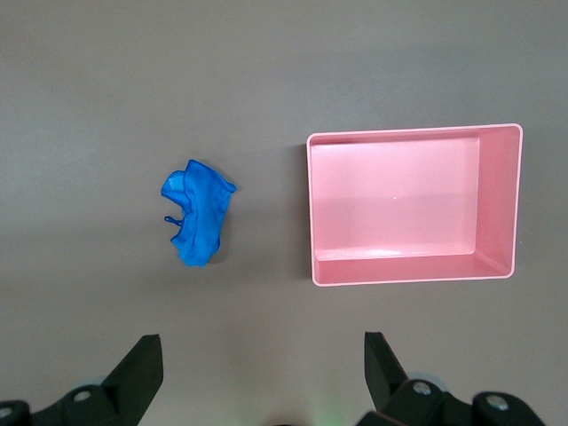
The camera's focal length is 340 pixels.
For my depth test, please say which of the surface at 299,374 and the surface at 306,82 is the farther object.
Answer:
the surface at 299,374
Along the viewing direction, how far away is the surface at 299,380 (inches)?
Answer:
approx. 27.2 in
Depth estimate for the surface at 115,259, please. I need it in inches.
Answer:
approx. 25.9 in
